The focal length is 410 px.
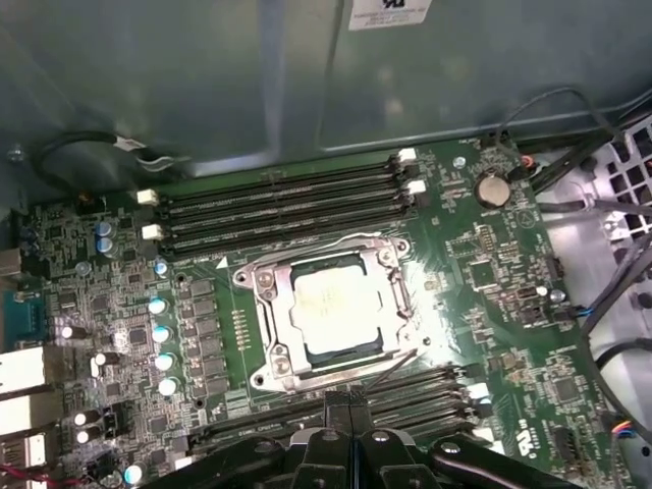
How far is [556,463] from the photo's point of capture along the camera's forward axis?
0.22 meters

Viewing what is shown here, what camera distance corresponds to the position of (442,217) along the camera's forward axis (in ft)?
0.81

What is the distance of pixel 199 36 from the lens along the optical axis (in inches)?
5.57

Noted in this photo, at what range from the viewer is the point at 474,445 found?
107 millimetres

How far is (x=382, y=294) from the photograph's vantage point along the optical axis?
22.4cm

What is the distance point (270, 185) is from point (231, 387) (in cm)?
11.3

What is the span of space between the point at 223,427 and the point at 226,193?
0.12 meters

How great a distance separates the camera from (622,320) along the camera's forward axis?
0.26m

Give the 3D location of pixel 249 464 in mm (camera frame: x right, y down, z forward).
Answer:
(-17, 50, 94)

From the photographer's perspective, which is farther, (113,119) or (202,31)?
(113,119)

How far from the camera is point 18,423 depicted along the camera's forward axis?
171mm

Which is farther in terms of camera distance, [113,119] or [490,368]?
[490,368]

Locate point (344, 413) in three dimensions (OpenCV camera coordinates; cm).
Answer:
(0.7, 5.4, 13.3)

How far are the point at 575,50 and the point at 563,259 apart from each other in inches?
5.13

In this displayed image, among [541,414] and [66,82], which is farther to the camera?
[541,414]

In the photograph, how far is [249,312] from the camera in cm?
22.0

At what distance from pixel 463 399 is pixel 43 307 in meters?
0.23

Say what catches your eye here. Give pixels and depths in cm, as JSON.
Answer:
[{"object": "locking lever", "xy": [392, 368], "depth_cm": 22.0}, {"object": "motherboard", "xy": [509, 265], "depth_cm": 24.5}]
